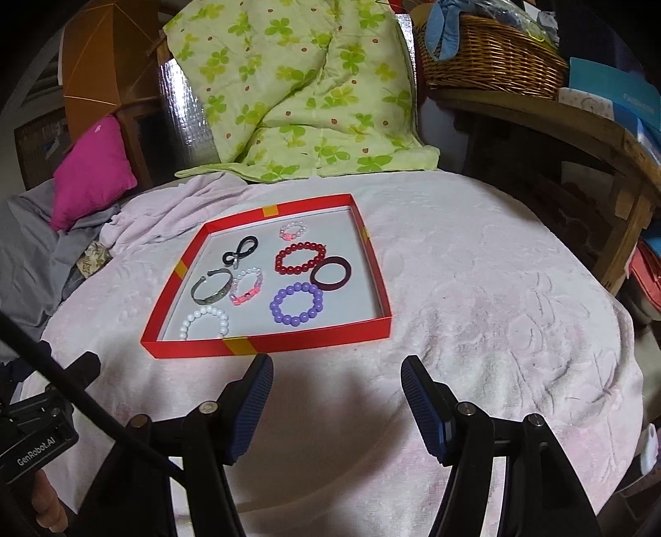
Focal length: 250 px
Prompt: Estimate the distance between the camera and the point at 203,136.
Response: approx. 0.794 m

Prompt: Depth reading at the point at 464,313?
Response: approx. 0.244 m

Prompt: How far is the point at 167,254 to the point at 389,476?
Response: approx. 0.505 m

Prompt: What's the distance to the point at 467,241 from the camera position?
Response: approx. 0.336 m

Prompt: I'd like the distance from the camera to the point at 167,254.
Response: approx. 0.420 m

